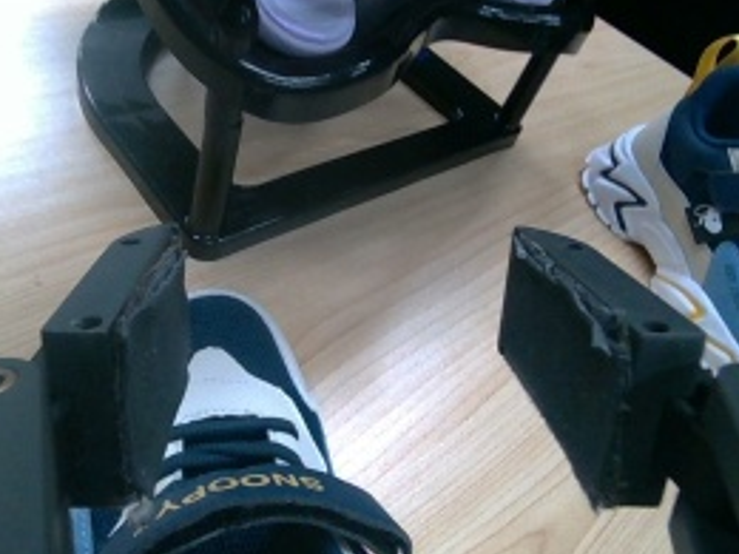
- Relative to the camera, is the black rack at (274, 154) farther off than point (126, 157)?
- yes
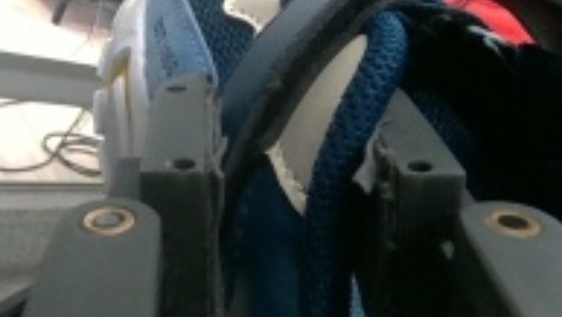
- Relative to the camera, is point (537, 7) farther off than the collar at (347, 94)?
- yes
